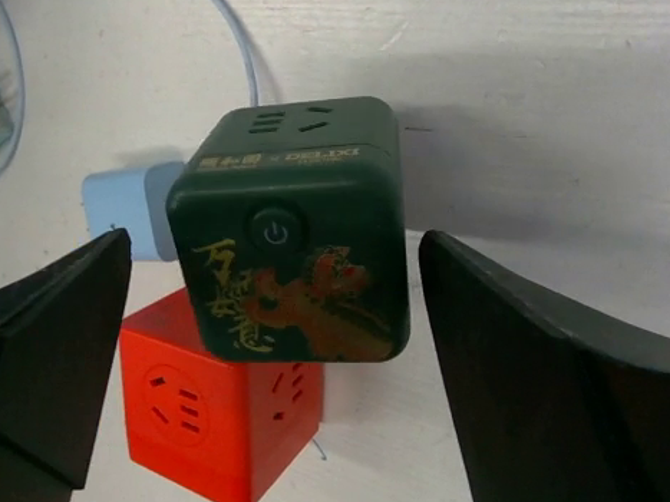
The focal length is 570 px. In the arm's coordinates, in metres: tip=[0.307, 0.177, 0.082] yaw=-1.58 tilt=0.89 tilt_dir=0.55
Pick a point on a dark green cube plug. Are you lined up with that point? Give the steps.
Dark green cube plug: at (286, 204)
Going straight down, the gripper lands at: (274, 244)
Gap right in the picture ≈ 0.015 m
Gap up in the picture ≈ 0.015 m
Picture right, in the arm's axes = (cos(yaw), sin(yaw)) = (cos(-1.58), sin(-1.58)) = (-0.009, -1.000)
Picture up, in the arm's axes = (-sin(yaw), cos(yaw)) = (1.000, -0.009)
Move = gap right × picture right + gap up × picture up = 0.015 × (-0.009, -1.000) + 0.015 × (1.000, -0.009) = (0.015, -0.015) m
New position = tip + move = (0.307, 0.177) + (0.015, -0.015) = (0.322, 0.162) m
Length of the move = √(0.015² + (-0.015)²) = 0.021 m
Lined up (within 0.02 m)? 0.021 ≥ 0.02, so no
